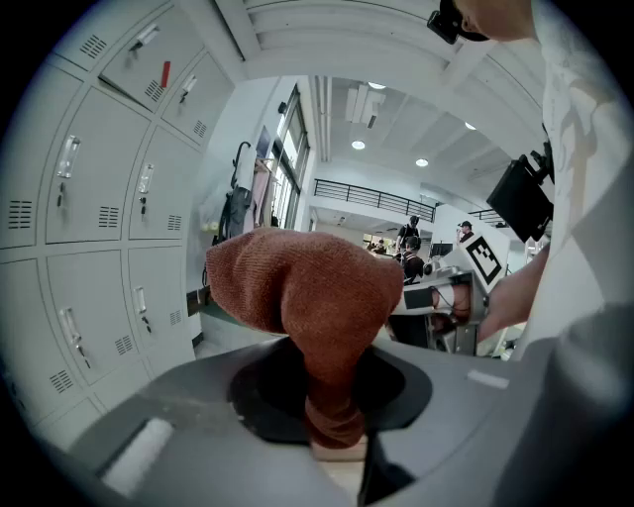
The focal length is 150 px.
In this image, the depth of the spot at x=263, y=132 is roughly 158.3cm.
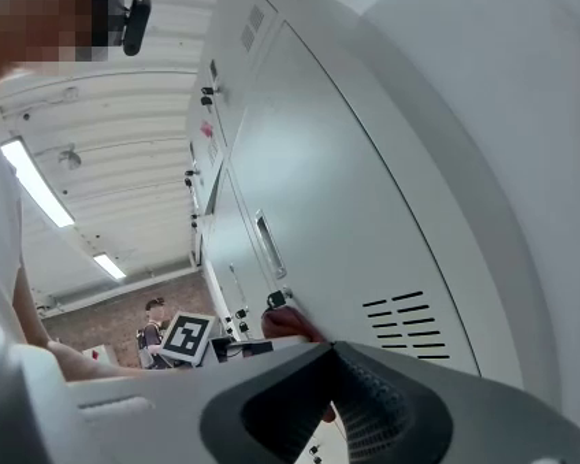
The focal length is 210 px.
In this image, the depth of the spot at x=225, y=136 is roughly 41.2cm.
